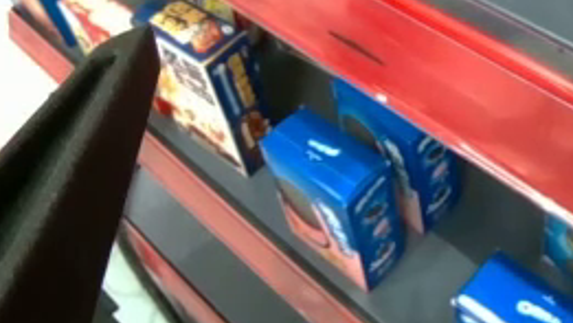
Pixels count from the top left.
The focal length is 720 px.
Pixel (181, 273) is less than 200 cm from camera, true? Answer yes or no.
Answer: Yes.
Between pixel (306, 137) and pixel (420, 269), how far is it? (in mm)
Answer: 147 mm.
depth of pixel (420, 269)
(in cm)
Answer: 59.2 cm.
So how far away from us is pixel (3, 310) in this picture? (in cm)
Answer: 7.9 cm.
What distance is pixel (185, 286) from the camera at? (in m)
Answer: 0.993 m.
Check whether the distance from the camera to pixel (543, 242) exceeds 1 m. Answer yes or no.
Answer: No.
